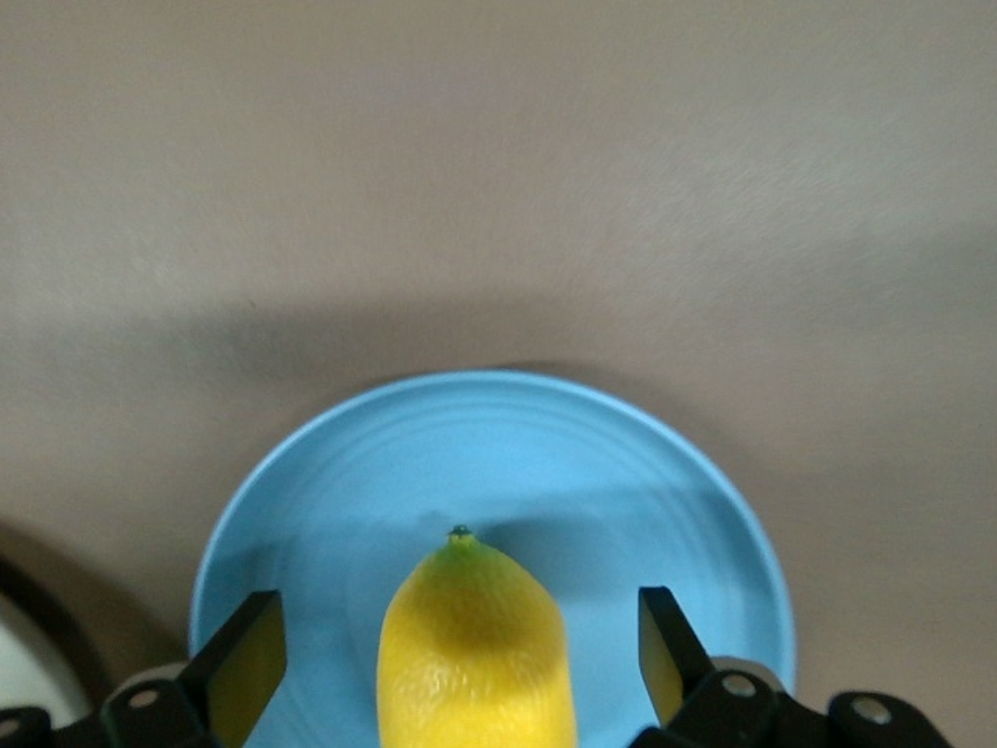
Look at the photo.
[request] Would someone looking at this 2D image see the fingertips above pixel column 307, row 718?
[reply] yes
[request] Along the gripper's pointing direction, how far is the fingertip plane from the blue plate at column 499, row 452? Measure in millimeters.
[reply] 42 millimeters
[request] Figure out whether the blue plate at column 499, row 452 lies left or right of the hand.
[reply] right
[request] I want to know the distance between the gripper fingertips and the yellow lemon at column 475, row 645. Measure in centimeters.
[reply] 1.3 centimeters
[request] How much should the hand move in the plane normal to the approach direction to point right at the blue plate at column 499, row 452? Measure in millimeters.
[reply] 10 millimeters to the right; 30 millimeters up
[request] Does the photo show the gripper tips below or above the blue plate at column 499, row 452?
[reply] below
